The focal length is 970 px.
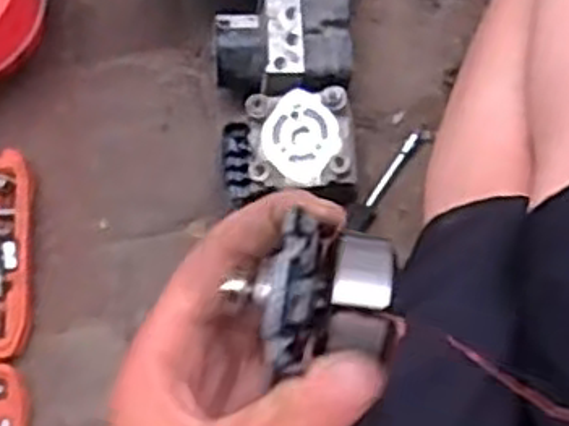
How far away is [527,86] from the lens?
0.659m

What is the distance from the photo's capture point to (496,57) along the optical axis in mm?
699

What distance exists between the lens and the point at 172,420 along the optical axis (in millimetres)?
280

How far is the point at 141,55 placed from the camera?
93.0cm

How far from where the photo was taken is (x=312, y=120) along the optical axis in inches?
31.23

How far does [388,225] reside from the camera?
0.845 metres

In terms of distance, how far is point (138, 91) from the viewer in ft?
3.020
